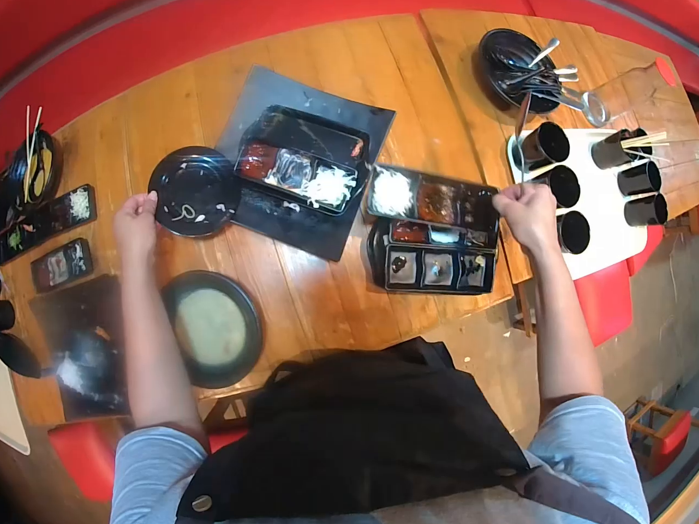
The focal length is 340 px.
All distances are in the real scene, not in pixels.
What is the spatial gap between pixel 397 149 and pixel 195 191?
333 millimetres

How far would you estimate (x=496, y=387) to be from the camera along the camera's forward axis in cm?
129.8

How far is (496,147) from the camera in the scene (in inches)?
21.93

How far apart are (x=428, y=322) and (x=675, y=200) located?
86.7 centimetres

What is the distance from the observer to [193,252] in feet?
1.658

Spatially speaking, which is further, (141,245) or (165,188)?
(165,188)

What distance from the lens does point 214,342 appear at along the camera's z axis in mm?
445

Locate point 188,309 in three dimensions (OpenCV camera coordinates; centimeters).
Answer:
(-23.7, 7.1, 44.7)

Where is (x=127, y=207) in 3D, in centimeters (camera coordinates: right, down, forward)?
(-29.5, -6.8, 36.8)

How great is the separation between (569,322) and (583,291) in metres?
0.785

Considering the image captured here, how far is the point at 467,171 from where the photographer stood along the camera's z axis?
53.8 centimetres

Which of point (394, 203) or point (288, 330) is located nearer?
point (394, 203)

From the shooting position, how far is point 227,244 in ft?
1.670

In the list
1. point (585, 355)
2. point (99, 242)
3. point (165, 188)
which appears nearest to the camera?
point (585, 355)

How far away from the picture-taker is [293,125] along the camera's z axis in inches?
19.20

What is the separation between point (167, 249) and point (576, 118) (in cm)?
88.0

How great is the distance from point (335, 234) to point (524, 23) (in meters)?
0.693

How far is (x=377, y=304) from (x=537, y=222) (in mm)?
285

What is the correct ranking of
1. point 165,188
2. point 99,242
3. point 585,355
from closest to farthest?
point 585,355 < point 165,188 < point 99,242

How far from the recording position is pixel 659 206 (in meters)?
0.488

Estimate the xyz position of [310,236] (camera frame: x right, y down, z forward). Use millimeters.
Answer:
(-56, -37, 481)

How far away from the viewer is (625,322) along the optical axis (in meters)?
0.899
